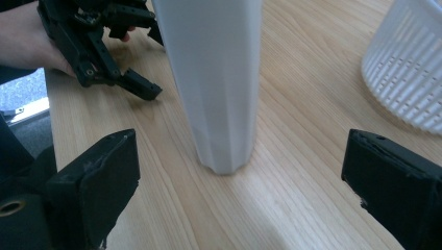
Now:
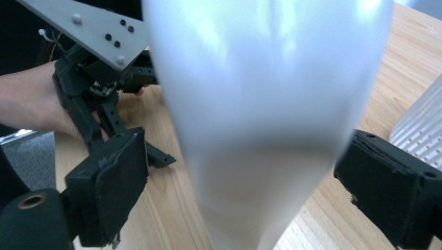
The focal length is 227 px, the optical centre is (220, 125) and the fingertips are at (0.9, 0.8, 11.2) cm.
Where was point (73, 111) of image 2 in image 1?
[60, 38]
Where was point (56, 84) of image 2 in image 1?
[42, 15]
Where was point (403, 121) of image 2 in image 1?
[372, 49]
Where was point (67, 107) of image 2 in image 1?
[54, 38]
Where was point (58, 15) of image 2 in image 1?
out of view
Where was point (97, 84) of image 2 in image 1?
[81, 12]
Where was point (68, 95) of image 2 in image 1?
[53, 20]
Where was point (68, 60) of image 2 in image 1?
out of view
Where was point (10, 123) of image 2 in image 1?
[1, 59]
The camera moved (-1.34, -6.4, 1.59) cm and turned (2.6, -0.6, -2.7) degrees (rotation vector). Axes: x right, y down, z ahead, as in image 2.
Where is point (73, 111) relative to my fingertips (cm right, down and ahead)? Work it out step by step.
Same point in image 1: (60, 38)
Lens distortion: small
Without the rotation = (60, 38) rotated by (-2.6, 0.6, 2.7) degrees = (70, 43)
Shift in y = 43 - 111 = -68 px
Pixels from centre = 43 - 125 = -82 px
Depth = (focal length * move down - pixels from centre * move ahead) / shift = (227 * (-6.4) - (-82) * 1.59) / (-68) = (-1452.8 - (-130.38)) / (-68) = -1322.42 / (-68) = 19.4 cm
Right of the camera = (x - centre x) * depth / focal length = (73 - 220) * 19.4 / 227 = -12.6 cm
Down from the camera = (y - centre y) * depth / focal length = (111 - 125) * 19.4 / 227 = -1.2 cm
Offset = (right, down, depth) - fingertips = (-12.6, -1.2, 19.4) - (0.9, 0.8, 11.2) = (-13.5, -2.0, 8.2) cm
Between the fingers? no
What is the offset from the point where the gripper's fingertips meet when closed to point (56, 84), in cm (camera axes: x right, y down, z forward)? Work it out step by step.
Same point in image 1: (42, 15)
Lens distortion: small
Without the rotation = (42, 15) rotated by (-2.6, 0.6, 2.7) degrees = (54, 20)
Shift in y = 20 - 84 = -64 px
Pixels from centre = 20 - 125 = -105 px
Depth = (focal length * move down - pixels from centre * move ahead) / shift = (227 * (-6.4) - (-105) * 1.59) / (-64) = (-1452.8 - (-166.95)) / (-64) = -1285.85 / (-64) = 20.1 cm
Right of the camera = (x - centre x) * depth / focal length = (56 - 220) * 20.1 / 227 = -14.5 cm
Down from the camera = (y - centre y) * depth / focal length = (84 - 125) * 20.1 / 227 = -3.6 cm
Offset = (right, down, depth) - fingertips = (-14.5, -3.6, 20.1) - (0.9, 0.8, 11.2) = (-15.4, -4.4, 8.9) cm
Between the fingers? no
